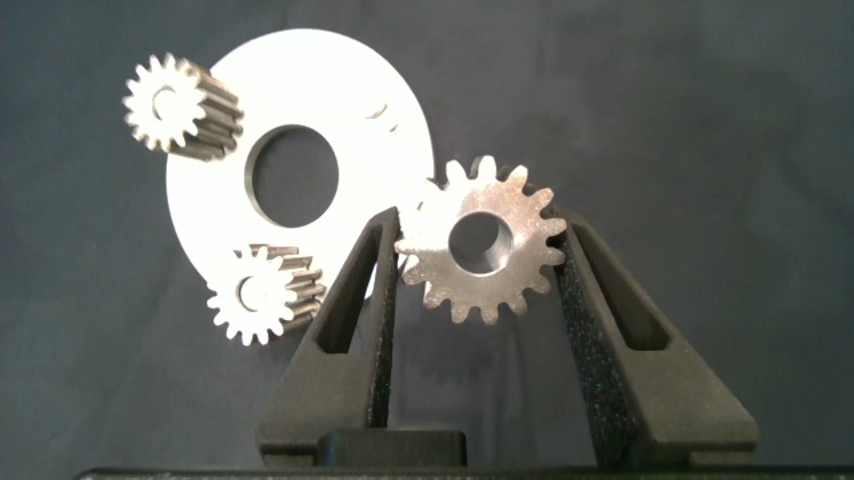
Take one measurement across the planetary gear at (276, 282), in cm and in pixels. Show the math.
True size: about 4.6 cm
Opposite edges: (215, 318), (310, 263)
Size in the image = sqrt((310 - 215)^2 + (318 - 263)^2) = 110 px
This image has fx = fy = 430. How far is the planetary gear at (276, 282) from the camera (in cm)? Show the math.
Depth = focal length * true size / size in the image = 430 * 4.6 / 110 = 18.0 cm
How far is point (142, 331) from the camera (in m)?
0.231
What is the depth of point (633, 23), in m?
0.186
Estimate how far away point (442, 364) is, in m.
0.201
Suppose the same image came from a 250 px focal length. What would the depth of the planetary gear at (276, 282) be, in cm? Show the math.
Depth = focal length * true size / size in the image = 250 * 4.6 / 110 = 10.5 cm
